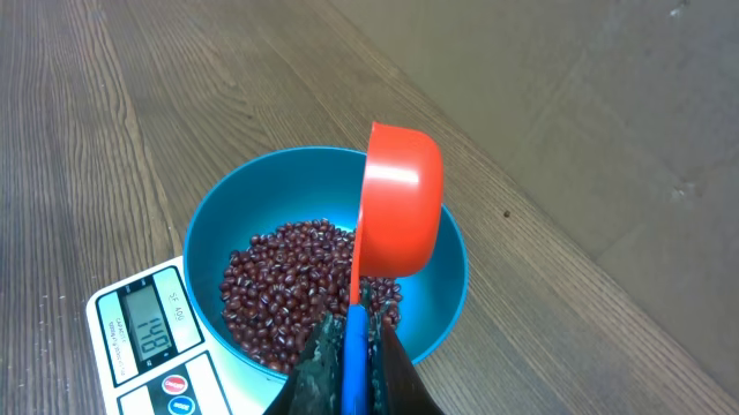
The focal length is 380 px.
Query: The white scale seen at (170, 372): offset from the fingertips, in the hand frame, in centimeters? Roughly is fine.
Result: left by 13 / down by 13 / forward by 10
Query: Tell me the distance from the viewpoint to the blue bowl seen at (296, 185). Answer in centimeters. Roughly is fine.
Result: 29
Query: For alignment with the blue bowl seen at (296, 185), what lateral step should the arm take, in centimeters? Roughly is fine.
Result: left by 6
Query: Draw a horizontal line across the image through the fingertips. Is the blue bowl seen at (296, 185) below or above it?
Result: above
